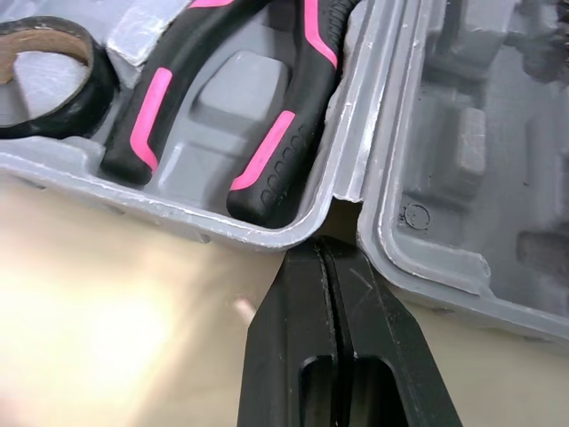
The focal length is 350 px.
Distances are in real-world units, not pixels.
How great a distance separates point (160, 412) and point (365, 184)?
0.080 meters

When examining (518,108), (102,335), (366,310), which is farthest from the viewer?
(518,108)

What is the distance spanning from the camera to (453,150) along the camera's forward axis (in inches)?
4.20

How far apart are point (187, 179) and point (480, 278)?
0.269 ft

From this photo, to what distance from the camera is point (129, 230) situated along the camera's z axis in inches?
4.23

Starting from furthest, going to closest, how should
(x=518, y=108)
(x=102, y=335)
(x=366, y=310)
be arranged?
1. (x=518, y=108)
2. (x=102, y=335)
3. (x=366, y=310)

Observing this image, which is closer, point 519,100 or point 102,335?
point 102,335

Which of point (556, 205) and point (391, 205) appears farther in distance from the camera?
point (556, 205)

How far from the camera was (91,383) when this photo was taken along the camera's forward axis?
0.094 meters

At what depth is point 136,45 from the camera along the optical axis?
4.09 inches

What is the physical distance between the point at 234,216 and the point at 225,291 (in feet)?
0.081

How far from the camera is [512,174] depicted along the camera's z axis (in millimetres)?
114

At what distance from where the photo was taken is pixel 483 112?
0.114 m

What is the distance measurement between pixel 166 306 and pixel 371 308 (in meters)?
0.065

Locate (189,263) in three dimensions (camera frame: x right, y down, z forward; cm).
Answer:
(-2.9, 1.6, 10.6)

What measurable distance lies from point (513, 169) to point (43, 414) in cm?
15.6

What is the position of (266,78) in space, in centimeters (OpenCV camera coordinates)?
(-0.7, -4.3, 11.3)

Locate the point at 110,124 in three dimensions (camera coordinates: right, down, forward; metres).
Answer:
(-0.054, -0.027, 0.107)

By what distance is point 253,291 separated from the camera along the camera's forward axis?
0.102 metres

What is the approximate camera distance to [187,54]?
0.344 feet

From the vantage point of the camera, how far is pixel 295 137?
3.72 inches

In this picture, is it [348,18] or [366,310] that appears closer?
[366,310]

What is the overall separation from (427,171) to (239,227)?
0.210ft
